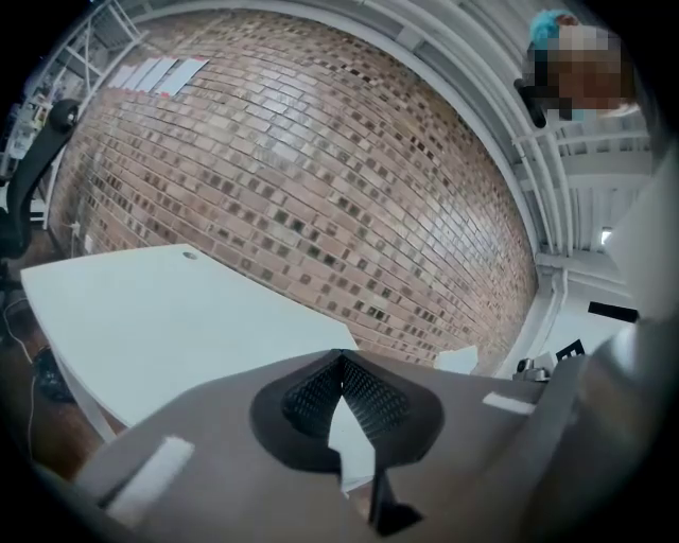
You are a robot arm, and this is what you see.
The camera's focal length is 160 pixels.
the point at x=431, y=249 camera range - 81.2 centimeters
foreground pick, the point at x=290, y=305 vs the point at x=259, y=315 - the point at x=259, y=315
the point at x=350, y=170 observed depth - 63.4 centimeters
